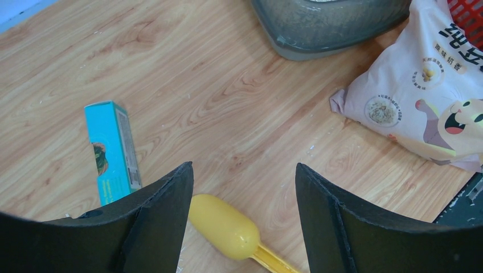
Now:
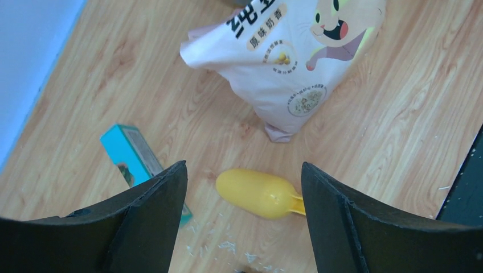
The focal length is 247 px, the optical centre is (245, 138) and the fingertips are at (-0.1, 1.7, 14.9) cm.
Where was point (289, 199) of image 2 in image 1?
[254, 247]
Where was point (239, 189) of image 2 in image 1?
[211, 219]
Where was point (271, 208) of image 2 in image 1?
[237, 250]
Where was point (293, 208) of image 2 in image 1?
[253, 254]
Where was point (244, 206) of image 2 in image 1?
[207, 236]
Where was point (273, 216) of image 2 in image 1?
[234, 257]
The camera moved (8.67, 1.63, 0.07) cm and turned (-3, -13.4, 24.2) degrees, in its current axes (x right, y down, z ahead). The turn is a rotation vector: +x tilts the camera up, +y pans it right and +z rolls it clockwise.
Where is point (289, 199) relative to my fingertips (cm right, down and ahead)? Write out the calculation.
Same point in image 1: (254, 247)
Lens distortion: small
Corrected for the turn = (254, 247) rotated by (3, 13.4, -24.2) degrees = (355, 212)
Disparity in x = 355 - 289 = 66 px
Pixels from centre = 355 - 245 = 110 px
Depth = (focal length * move right - pixels from centre * move ahead) / disparity = (247 * 8.67 - 110 * 0.07) / 66 = (2141.49 - 7.7) / 66 = 2133.79 / 66 = 32.3 cm
Right of the camera = (x - centre x) * depth / focal length = (289 - 245) * 32.3 / 247 = 5.8 cm
Down from the camera = (y - centre y) * depth / focal length = (199 - 138) * 32.3 / 247 = 8.0 cm
From the fingertips = (right, down, depth) - fingertips = (5.8, 8.0, 32.3) - (-0.1, 1.7, 14.9) = (5.9, 6.3, 17.4) cm
Between the fingers? no
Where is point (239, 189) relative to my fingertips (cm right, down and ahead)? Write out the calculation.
Same point in image 1: (211, 219)
Lens distortion: small
Corrected for the turn = (211, 219) rotated by (3, 13.4, -24.2) degrees = (301, 201)
Disparity in x = 301 - 239 = 62 px
Pixels from centre = 301 - 245 = 56 px
Depth = (focal length * move right - pixels from centre * move ahead) / disparity = (247 * 8.67 - 56 * 0.07) / 62 = (2141.49 - 3.92) / 62 = 2137.57 / 62 = 34.5 cm
Right of the camera = (x - centre x) * depth / focal length = (239 - 245) * 34.5 / 247 = -0.8 cm
Down from the camera = (y - centre y) * depth / focal length = (189 - 138) * 34.5 / 247 = 7.1 cm
From the fingertips = (right, down, depth) - fingertips = (-0.8, 7.1, 34.5) - (-0.1, 1.7, 14.9) = (-0.7, 5.4, 19.6) cm
Between the fingers? no
